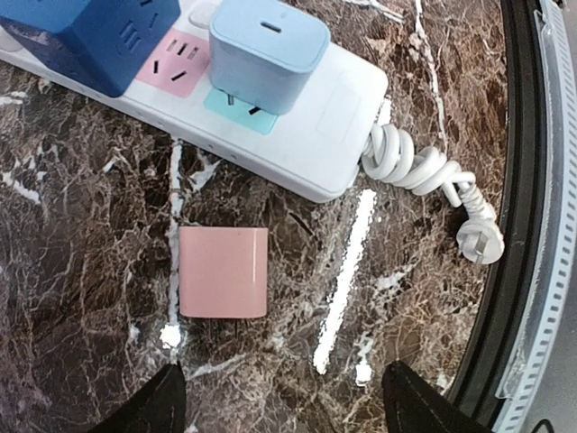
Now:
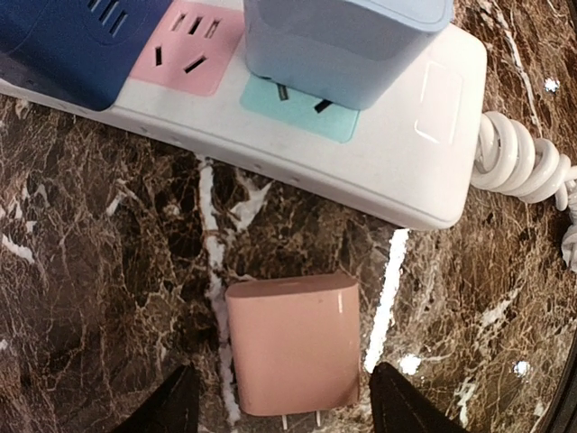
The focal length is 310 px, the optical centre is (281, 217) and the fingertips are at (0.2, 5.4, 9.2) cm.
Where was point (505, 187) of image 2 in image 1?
[391, 178]
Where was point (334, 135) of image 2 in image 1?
[259, 130]
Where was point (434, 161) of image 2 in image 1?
[327, 151]
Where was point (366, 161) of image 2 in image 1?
[278, 147]
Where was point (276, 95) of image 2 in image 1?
[226, 101]
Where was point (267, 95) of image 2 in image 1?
[221, 100]
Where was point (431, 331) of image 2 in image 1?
[331, 284]
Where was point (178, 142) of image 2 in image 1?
[161, 125]
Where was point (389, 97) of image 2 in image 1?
[299, 108]
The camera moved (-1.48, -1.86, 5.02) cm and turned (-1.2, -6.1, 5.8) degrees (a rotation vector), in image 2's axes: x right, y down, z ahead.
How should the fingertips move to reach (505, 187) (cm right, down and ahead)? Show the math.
In image 1: (391, 178)
Lens distortion: too large to triangulate
Depth by eye: about 9.8 cm
Right of the camera: about 8.7 cm
Down from the camera: about -1.2 cm
Offset = (right, down, depth) - fingertips = (8.7, -1.2, 9.8) - (0.2, 5.4, 9.2) = (8.5, -6.6, 0.6) cm
Is that point where the fingertips would close? no
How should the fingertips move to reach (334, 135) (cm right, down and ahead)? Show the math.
In image 1: (259, 130)
Lens distortion: small
Without the rotation = (259, 130) rotated by (1.2, 6.1, -5.8) degrees = (283, 124)
Parallax in x = 283 - 334 = -51 px
Pixels from centre = 283 - 281 = 2 px
Depth = (focal length * move right - pixels from centre * move ahead) / parallax = (310 * (-1.48) - 2 * 5.02) / (-51) = (-458.8 - 10.04) / (-51) = -468.84 / (-51) = 9.2 cm
Right of the camera = (x - centre x) * depth / focal length = (334 - 281) * 9.2 / 310 = 1.6 cm
Down from the camera = (y - centre y) * depth / focal length = (135 - 217) * 9.2 / 310 = -2.4 cm
Offset = (right, down, depth) - fingertips = (1.6, -2.4, 9.2) - (0.2, 5.4, 9.2) = (1.4, -7.8, 0.0) cm
Is that point where the fingertips would close? no
